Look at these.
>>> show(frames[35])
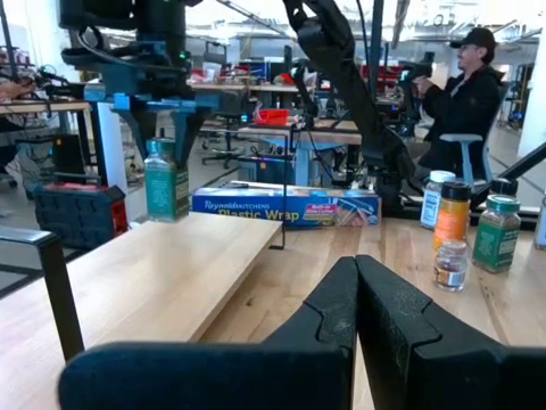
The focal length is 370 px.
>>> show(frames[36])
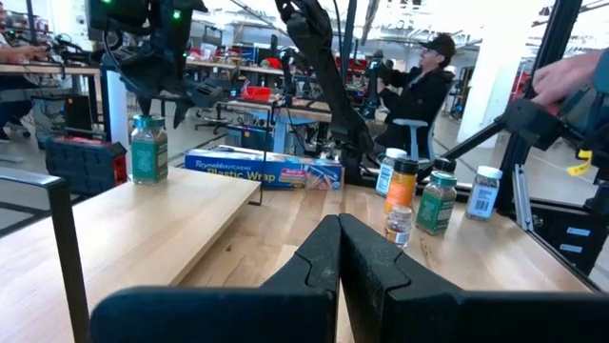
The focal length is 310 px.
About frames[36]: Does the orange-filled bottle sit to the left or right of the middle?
right

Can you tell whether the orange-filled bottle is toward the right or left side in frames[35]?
right

